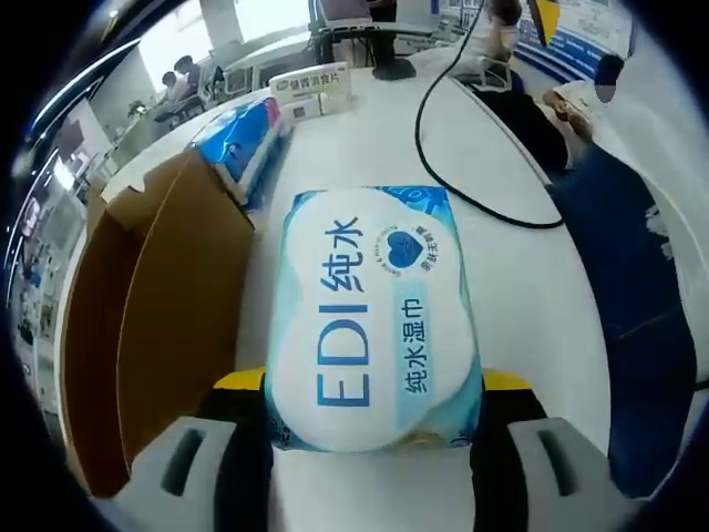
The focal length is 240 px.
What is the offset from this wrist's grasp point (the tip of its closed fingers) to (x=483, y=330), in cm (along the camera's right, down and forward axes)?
(7.6, -1.1, 0.8)

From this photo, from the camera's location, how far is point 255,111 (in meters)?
0.178

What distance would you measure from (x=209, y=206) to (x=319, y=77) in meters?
0.263

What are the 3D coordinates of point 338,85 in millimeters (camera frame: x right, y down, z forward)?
(-42, -259, 254)

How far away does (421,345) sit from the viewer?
0.078 m

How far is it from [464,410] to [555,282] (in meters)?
0.137

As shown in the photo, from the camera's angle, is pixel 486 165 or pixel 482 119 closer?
pixel 486 165

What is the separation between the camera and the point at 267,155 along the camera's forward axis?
0.206 m

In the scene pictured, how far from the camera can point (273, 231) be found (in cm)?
17.9

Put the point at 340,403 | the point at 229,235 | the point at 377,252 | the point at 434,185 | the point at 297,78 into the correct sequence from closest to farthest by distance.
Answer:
1. the point at 340,403
2. the point at 377,252
3. the point at 229,235
4. the point at 434,185
5. the point at 297,78

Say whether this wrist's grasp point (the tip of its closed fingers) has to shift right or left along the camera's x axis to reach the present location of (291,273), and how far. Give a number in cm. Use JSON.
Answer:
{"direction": "left", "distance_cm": 2.9}

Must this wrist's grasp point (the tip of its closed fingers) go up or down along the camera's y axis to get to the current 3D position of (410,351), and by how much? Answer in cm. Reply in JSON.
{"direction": "up", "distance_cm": 2.2}

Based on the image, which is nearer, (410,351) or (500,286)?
(410,351)

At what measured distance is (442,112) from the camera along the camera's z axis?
256 mm

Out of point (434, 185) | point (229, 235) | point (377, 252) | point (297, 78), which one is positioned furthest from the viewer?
point (297, 78)

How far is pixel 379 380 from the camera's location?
7.3cm

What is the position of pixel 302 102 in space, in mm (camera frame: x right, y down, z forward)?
(-86, -218, 241)

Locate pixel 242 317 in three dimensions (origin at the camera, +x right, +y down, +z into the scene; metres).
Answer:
(-0.090, 0.034, 0.147)

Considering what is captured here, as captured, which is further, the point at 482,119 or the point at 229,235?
the point at 482,119

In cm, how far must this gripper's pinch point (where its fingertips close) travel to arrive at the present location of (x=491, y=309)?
8.8

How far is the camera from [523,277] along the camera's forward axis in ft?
0.475

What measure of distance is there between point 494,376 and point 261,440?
101 millimetres

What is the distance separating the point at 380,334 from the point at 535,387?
0.402 ft

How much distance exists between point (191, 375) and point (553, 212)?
30.7 cm

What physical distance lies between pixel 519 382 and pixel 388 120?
292 millimetres

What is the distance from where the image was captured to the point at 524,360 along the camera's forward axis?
0.390 ft

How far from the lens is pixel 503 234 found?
16.2 centimetres
